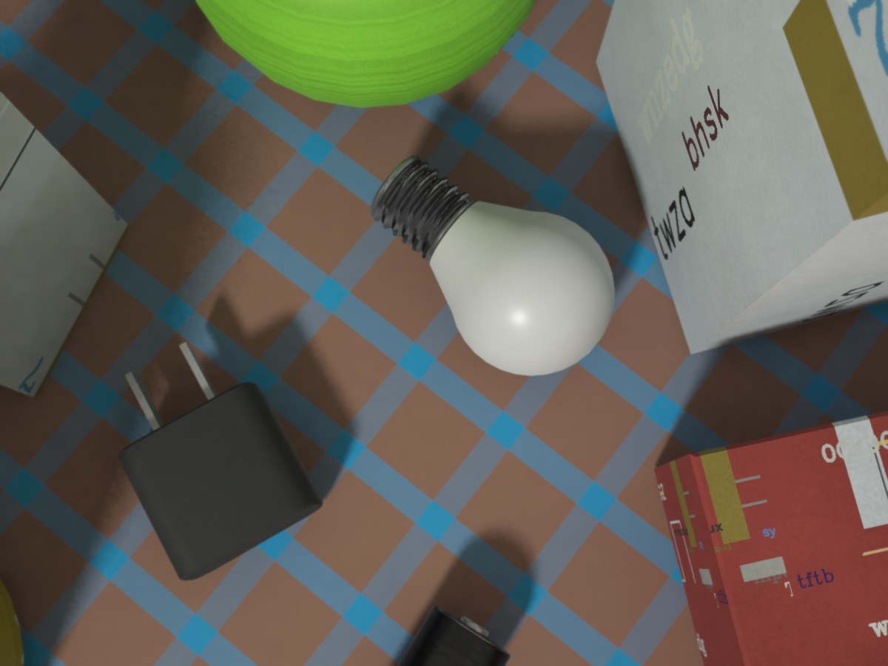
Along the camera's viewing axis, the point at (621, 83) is 231 mm out.
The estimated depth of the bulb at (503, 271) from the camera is 204 mm.
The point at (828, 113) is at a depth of 139 mm.
